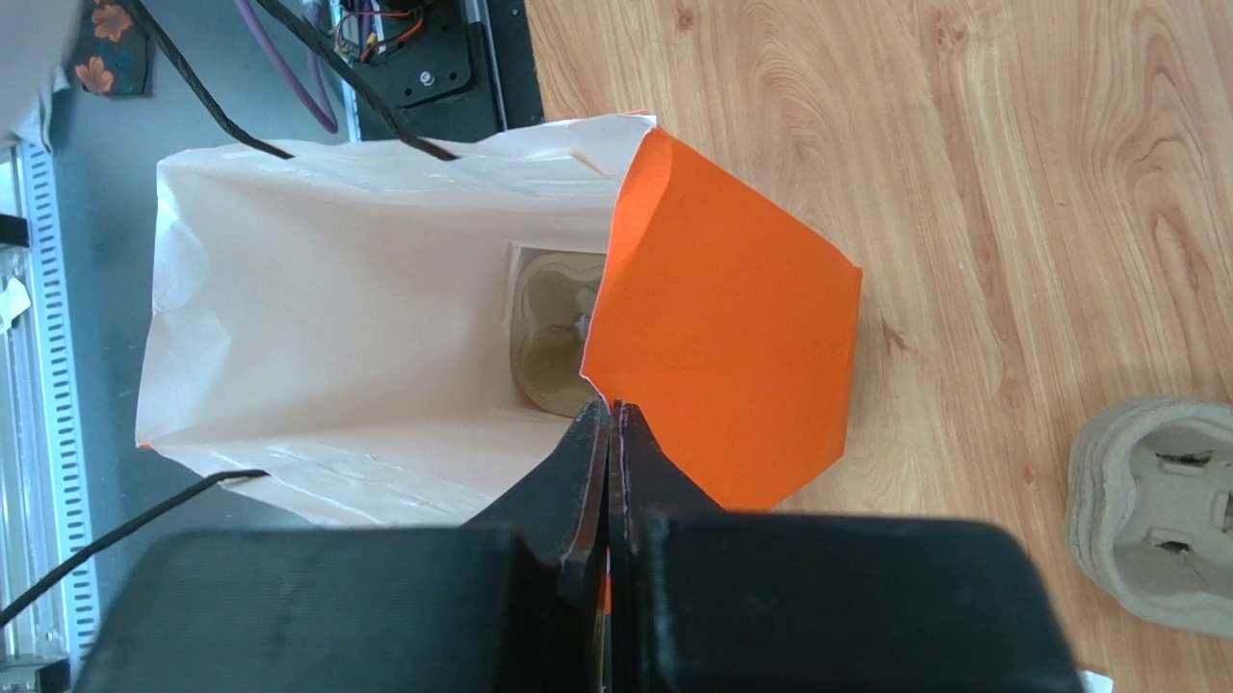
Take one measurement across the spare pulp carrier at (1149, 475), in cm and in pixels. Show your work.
Physical size ≈ 10.6 cm
Opposite edges: (1149, 397), (1149, 622)
Size in pixels = 622 - 397 = 225 px
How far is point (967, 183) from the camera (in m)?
0.386
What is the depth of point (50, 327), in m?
0.601
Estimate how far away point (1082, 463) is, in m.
0.315
